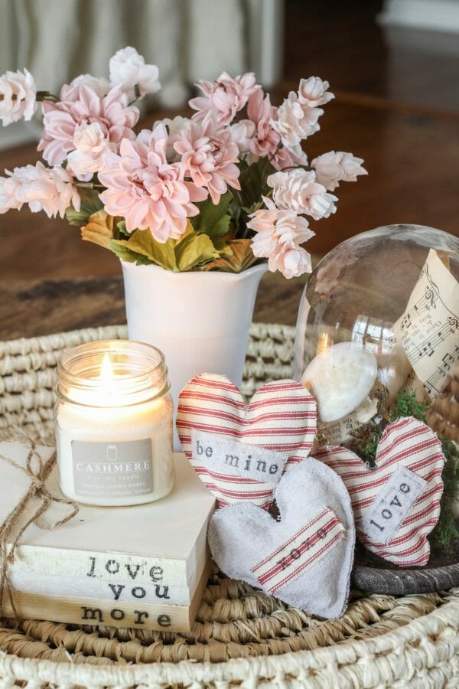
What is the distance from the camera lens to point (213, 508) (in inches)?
28.2

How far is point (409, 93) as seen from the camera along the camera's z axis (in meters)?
4.13

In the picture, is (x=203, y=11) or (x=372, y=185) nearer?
(x=372, y=185)

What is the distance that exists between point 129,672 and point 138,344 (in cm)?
27

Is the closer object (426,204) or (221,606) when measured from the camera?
(221,606)

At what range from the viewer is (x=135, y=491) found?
2.29ft

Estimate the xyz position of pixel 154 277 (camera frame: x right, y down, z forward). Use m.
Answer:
(-0.07, -0.06, 0.80)

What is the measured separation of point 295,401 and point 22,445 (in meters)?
0.26

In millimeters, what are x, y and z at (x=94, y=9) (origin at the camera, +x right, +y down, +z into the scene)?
(-534, -1325, 3406)

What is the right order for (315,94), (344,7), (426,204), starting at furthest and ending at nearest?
(344,7) → (426,204) → (315,94)

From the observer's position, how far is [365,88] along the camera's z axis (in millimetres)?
4168

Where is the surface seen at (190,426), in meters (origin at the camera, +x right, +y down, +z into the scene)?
(-0.03, 0.07, 0.73)

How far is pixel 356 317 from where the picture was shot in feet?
2.65

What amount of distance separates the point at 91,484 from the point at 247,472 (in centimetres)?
13

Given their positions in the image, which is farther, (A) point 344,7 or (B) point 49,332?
(A) point 344,7

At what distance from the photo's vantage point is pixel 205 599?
2.44 feet

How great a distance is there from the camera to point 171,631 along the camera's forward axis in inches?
26.9

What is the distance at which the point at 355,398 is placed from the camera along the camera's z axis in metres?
0.74

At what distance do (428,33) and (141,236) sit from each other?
17.2 ft

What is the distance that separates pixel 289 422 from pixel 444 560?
0.60 ft

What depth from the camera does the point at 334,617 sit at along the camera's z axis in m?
0.69

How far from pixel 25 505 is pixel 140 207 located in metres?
0.26

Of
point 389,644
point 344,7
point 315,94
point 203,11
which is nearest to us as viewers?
point 389,644
